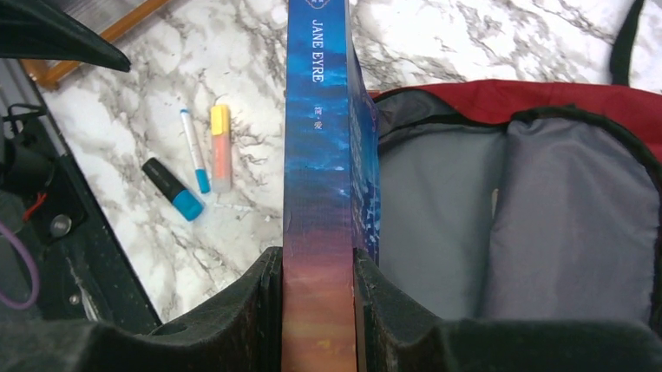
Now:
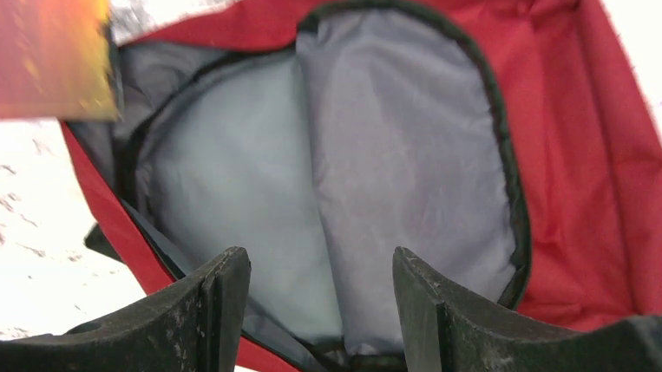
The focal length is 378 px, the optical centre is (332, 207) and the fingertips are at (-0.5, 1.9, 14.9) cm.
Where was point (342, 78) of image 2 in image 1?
[543, 162]
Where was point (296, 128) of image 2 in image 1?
[479, 185]
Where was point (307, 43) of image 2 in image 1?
[519, 129]
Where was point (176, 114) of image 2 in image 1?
[390, 144]
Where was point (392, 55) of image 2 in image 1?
[590, 159]
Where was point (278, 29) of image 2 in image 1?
[494, 112]
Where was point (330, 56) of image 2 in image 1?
[538, 144]
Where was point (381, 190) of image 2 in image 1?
[547, 253]
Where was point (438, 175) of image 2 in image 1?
[597, 260]
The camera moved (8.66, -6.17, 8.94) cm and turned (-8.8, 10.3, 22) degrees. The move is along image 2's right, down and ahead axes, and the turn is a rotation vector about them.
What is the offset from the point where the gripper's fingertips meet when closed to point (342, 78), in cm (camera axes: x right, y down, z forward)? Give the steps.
Same point in image 1: (543, 162)
Lens distortion: small
With the camera's turn undone = (543, 162) rotated by (8.8, -10.3, -22) degrees = (429, 46)
Disparity in x = 429 - 342 = 87 px
Pixels from centre = 429 - 332 = 97 px
Depth = (focal length · move right - pixels from centre · move ahead) / disparity = (378 · 8.66 - 97 · 8.94) / 87 = (3273.48 - 867.18) / 87 = 2406.3 / 87 = 27.7 cm
Right of the camera = (x - centre x) · depth / focal length = (342 - 332) · 27.7 / 378 = 0.7 cm
Down from the camera = (y - centre y) · depth / focal length = (78 - 207) · 27.7 / 378 = -9.5 cm
Offset = (right, down, depth) - fingertips = (0.7, -9.5, 27.7) - (-0.5, 1.9, 14.9) = (1.2, -11.4, 12.8) cm
Between the fingers? no
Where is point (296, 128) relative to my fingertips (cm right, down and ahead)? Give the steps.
Same point in image 1: (479, 185)
Lens distortion: small
With the camera's turn undone = (479, 185) rotated by (8.8, -10.3, -22) degrees = (381, 89)
Disparity in x = 381 - 296 = 85 px
Pixels from centre = 381 - 332 = 49 px
Depth = (focal length · move right - pixels from centre · move ahead) / disparity = (378 · 8.66 - 49 · 8.94) / 85 = (3273.48 - 438.06) / 85 = 2835.42 / 85 = 33.4 cm
Right of the camera = (x - centre x) · depth / focal length = (296 - 332) · 33.4 / 378 = -3.2 cm
Down from the camera = (y - centre y) · depth / focal length = (128 - 207) · 33.4 / 378 = -7.0 cm
Offset = (right, down, depth) - fingertips = (-3.2, -7.0, 33.4) - (-0.5, 1.9, 14.9) = (-2.7, -8.9, 18.5) cm
Between the fingers? no
